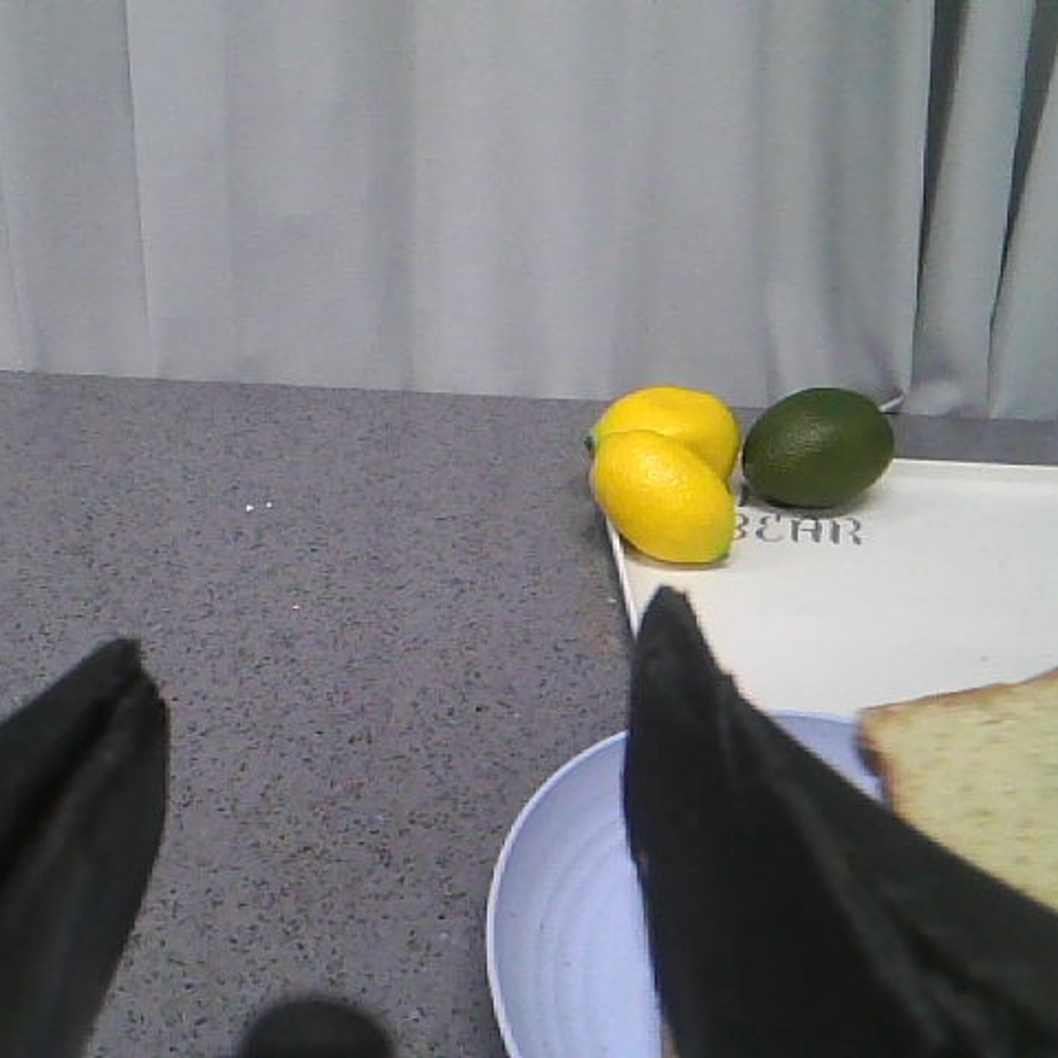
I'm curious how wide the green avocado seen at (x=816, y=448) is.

7.9 cm

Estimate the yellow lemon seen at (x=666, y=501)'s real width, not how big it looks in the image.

5.4 cm

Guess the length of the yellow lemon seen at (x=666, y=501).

8.7 cm

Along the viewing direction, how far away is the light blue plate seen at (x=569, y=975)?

33.9 cm

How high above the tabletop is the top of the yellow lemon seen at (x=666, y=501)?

6.0 cm

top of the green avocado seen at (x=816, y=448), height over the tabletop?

6.6 cm

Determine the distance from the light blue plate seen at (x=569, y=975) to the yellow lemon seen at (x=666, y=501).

26.2 cm

